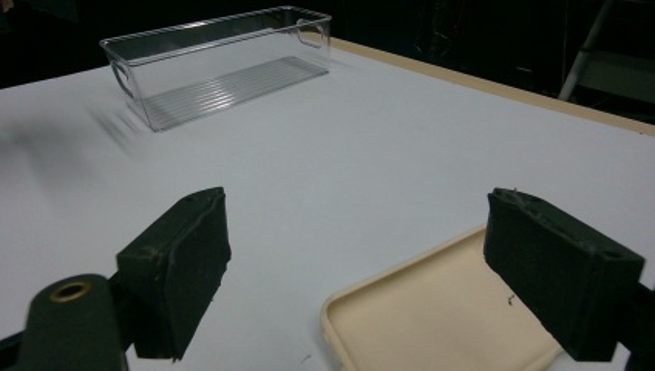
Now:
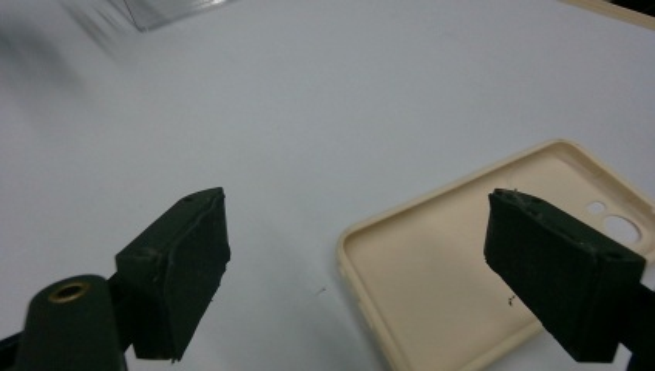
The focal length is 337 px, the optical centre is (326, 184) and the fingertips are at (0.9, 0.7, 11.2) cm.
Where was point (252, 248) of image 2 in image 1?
[236, 309]
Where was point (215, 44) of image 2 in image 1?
[220, 139]
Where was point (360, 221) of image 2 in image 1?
[342, 289]
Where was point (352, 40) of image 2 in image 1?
[339, 133]
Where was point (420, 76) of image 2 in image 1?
[399, 160]
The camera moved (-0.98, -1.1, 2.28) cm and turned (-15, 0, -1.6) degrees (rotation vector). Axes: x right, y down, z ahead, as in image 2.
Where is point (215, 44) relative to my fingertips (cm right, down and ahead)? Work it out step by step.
Match in image 1: (220, 139)
Lens distortion: small
With the camera's turn undone = (220, 139) rotated by (15, 0, 1.6) degrees = (215, 40)
Parallax in y = 40 - 44 = -4 px, too small to triangulate
Depth ≈ 28.9 cm
Right of the camera ≈ -9.6 cm
Down from the camera ≈ -12.2 cm
From the fingertips = (right, down, depth) - fingertips = (-9.6, -12.2, 28.9) - (0.9, 0.7, 11.2) = (-10.5, -12.9, 17.7) cm
Is that point where the fingertips would close? no
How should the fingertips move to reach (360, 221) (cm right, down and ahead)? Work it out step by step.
Match in image 1: (342, 289)
Lens distortion: small
With the camera's turn undone = (342, 289) rotated by (15, 0, 1.6) degrees = (340, 198)
Parallax in y = 198 - 221 = -23 px
Pixels from centre = 198 - 184 = 14 px
Depth = (focal length · move down - pixels from centre · move ahead) / parallax = (337 · (-1.1) - 14 · 2.28) / (-23) = (-370.7 - 31.92) / (-23) = -402.62 / (-23) = 17.5 cm
Right of the camera = (x - centre x) · depth / focal length = (360 - 326) · 17.5 / 337 = 1.8 cm
Down from the camera = (y - centre y) · depth / focal length = (221 - 184) · 17.5 / 337 = 1.9 cm
From the fingertips = (right, down, depth) - fingertips = (1.8, 1.9, 17.5) - (0.9, 0.7, 11.2) = (0.9, 1.2, 6.3) cm
Is that point where the fingertips would close? no
